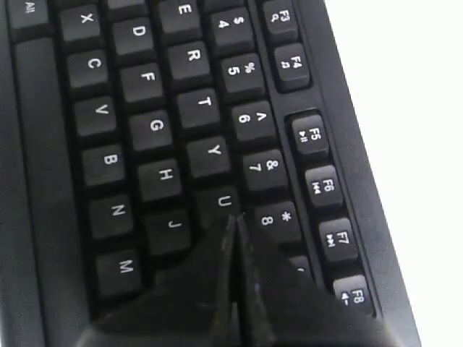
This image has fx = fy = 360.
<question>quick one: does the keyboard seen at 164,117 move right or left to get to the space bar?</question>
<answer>left</answer>
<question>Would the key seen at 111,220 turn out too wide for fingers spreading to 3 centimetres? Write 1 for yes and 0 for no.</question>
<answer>0</answer>
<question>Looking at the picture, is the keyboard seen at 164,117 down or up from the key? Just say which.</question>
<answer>up</answer>
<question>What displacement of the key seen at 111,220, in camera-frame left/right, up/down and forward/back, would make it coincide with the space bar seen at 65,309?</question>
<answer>1.4 centimetres left / 3.0 centimetres down / 0.4 centimetres back</answer>
